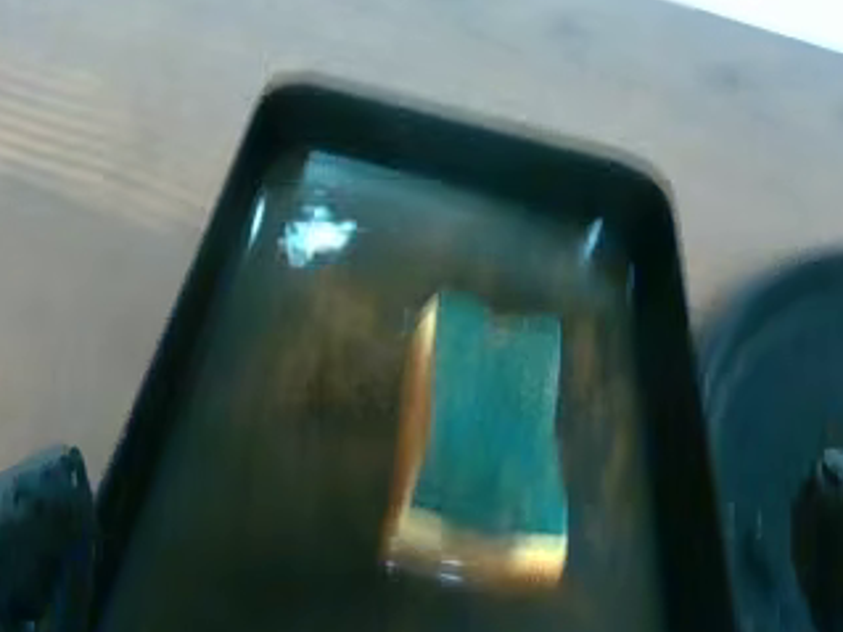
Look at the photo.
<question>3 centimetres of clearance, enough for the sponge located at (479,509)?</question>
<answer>No</answer>
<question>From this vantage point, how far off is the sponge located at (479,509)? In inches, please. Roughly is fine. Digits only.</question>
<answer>10</answer>
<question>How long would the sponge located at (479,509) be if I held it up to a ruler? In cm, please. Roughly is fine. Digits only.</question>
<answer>9</answer>
